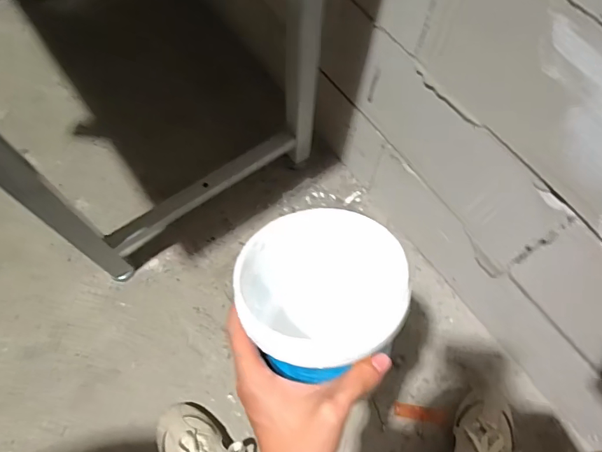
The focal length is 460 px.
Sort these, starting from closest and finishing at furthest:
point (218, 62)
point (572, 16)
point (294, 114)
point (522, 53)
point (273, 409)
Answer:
point (273, 409), point (572, 16), point (522, 53), point (294, 114), point (218, 62)

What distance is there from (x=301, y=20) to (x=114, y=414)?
0.724 metres

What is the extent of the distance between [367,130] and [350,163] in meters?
0.133

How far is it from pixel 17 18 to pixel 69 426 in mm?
936

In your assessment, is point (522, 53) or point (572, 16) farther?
point (522, 53)

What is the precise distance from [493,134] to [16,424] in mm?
873

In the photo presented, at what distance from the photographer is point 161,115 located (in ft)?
3.713

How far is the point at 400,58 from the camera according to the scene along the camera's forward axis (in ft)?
2.159

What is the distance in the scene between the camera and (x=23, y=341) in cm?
81.6

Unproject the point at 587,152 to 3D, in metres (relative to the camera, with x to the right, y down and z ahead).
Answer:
(0.306, -0.079, 0.495)

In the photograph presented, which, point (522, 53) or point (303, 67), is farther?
point (303, 67)

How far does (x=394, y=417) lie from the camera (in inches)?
32.27

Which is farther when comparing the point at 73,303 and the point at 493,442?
the point at 73,303

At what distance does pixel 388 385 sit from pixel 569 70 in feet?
1.978

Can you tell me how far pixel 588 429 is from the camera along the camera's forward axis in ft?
2.548

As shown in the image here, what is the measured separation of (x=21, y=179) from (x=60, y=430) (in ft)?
1.599

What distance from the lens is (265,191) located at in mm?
964

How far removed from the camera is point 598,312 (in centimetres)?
63.9

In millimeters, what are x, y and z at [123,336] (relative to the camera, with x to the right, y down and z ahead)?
(-326, 202, 847)

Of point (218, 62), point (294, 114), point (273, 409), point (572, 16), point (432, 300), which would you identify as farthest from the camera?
point (218, 62)

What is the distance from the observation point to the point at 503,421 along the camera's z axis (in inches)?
31.06

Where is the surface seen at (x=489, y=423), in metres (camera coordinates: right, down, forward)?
(0.317, 0.331, 0.776)

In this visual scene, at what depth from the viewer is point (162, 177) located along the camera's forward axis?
1.051 m
